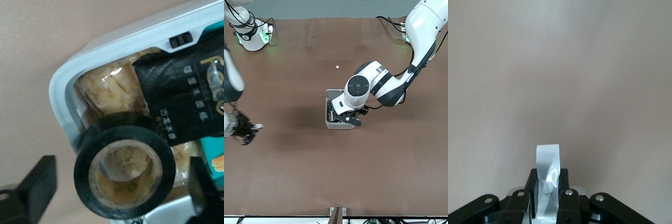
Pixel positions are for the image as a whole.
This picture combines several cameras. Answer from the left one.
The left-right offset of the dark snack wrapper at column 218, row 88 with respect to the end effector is 5.2cm to the right.
